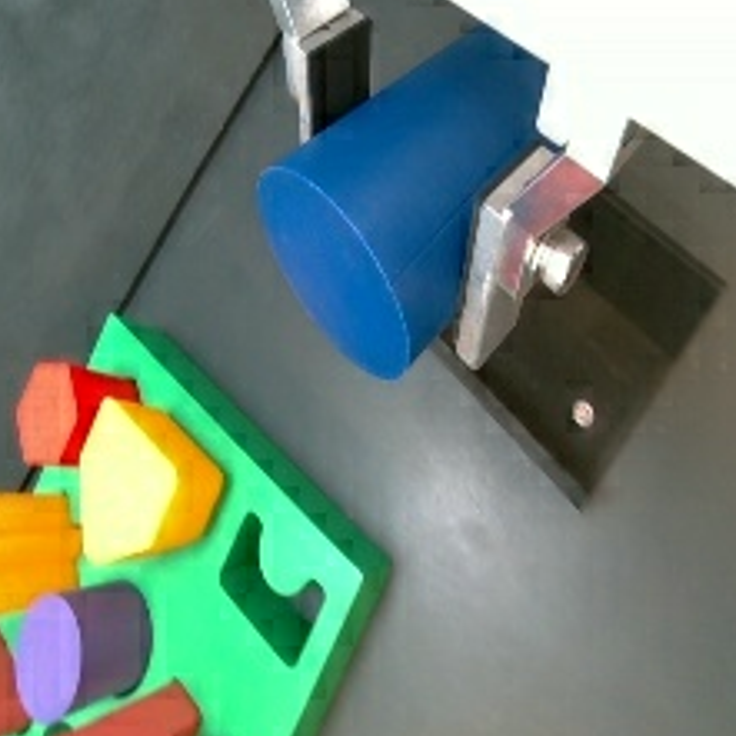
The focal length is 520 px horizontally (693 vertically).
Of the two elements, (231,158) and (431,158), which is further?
(231,158)

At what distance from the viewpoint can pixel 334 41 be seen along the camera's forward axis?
0.449 feet

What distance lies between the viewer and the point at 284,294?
374 millimetres

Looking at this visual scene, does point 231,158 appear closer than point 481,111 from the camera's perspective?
No

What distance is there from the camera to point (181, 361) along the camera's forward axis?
376 mm

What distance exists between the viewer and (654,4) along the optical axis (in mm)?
62

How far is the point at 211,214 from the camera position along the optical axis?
0.407 meters

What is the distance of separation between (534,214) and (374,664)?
26.7cm

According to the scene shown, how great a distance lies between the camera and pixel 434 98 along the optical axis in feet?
0.457

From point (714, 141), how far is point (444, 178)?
0.069 m

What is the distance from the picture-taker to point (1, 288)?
39.3cm

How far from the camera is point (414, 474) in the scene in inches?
12.75

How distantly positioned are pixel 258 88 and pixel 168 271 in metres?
0.130

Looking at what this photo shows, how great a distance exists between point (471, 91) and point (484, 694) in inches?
9.83

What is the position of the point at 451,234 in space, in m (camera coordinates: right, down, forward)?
(0.020, -0.024, 0.127)

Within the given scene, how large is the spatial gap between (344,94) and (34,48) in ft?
1.066

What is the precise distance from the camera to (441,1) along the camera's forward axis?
357 millimetres

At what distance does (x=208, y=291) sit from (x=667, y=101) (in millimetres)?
370

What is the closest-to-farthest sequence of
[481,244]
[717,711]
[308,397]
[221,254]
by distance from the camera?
[481,244] → [717,711] → [308,397] → [221,254]

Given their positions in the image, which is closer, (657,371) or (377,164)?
(377,164)

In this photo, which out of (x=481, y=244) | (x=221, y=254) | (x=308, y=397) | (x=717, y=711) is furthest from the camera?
(x=221, y=254)

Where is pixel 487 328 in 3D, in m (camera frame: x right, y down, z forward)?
(0.030, -0.008, 0.130)

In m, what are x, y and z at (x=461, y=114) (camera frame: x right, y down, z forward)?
(0.025, -0.050, 0.137)
